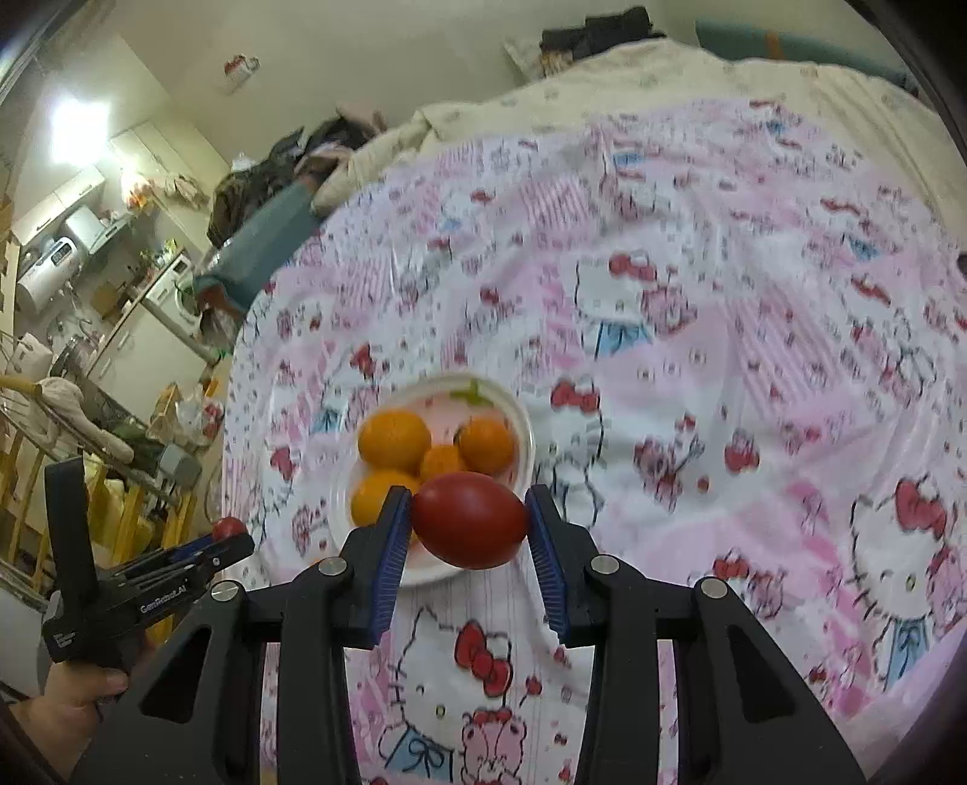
**Range to the red cherry tomato at (x=223, y=527), in mm? Roughly is fine.**
221

**Would you say the oval red tomato at (x=468, y=519) is wider than 74 mm? Write 1 for yes and 0 for no.**
0

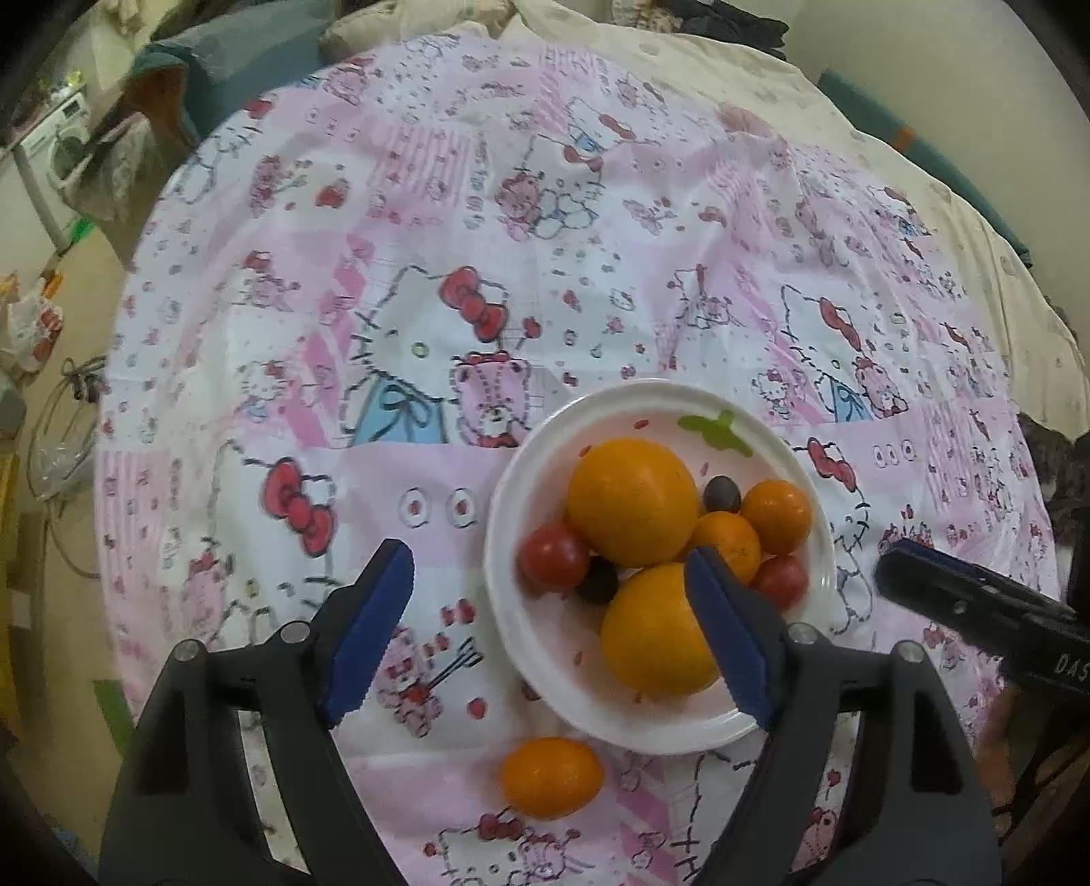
**Range to the pink Hello Kitty cloth, in mm? Roughly is fine.**
275

**Would you say the small round tomato at (x=554, y=558) is wider than 50 mm? Write 1 for yes and 0 for no.**
0

